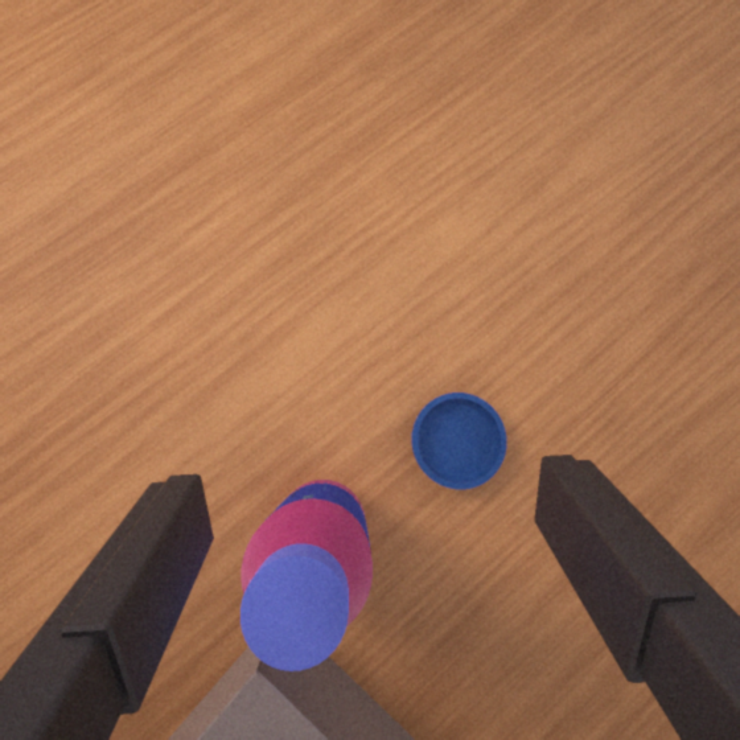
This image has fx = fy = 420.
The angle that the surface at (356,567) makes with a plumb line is 25°.
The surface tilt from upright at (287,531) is 25°.
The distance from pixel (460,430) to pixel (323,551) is 12.7 cm.
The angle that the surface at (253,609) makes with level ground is 0°.
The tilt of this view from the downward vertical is 8°.
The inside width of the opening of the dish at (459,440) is 4.5 cm.
